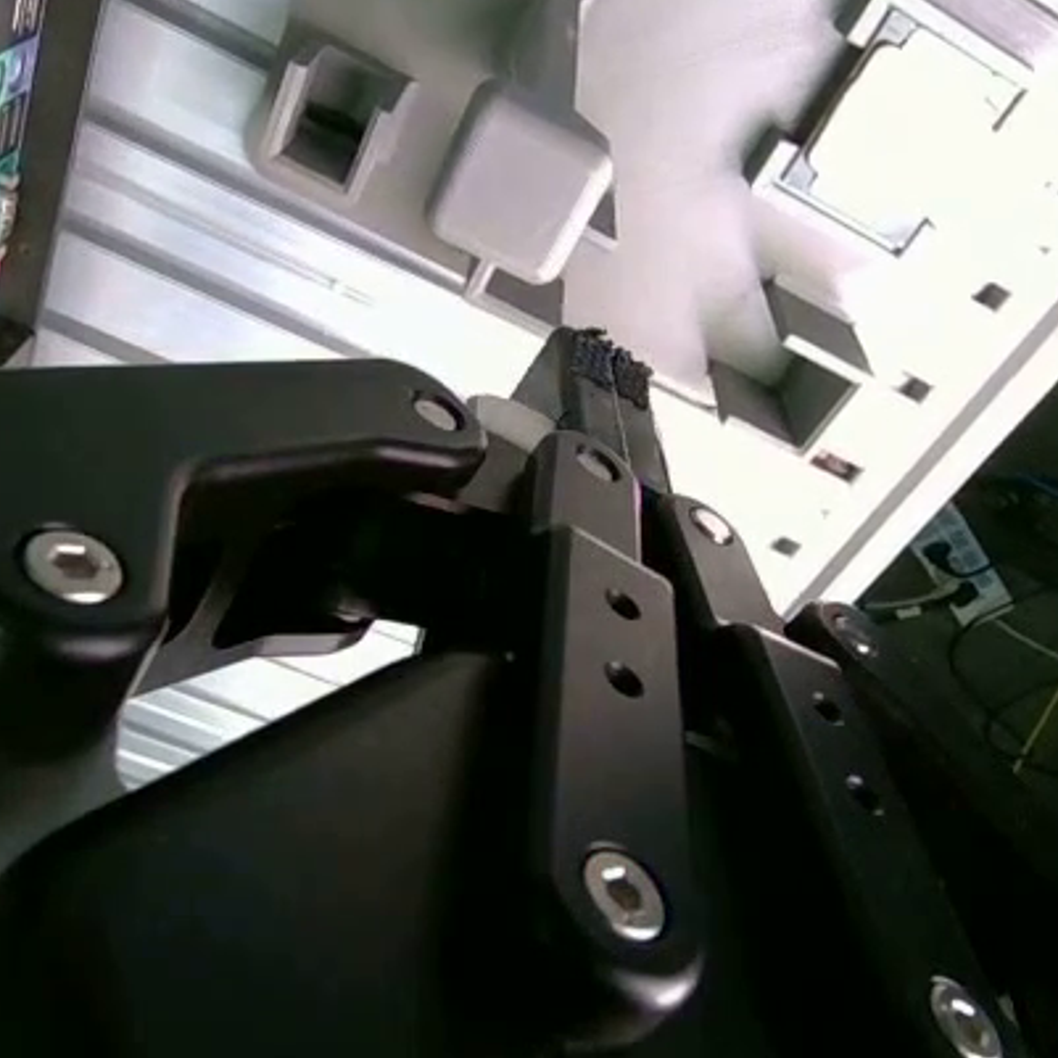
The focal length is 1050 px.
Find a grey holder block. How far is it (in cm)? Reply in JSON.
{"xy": [333, 98], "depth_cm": 30.7}
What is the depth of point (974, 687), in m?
1.543
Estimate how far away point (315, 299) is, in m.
0.366
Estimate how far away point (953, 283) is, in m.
0.350
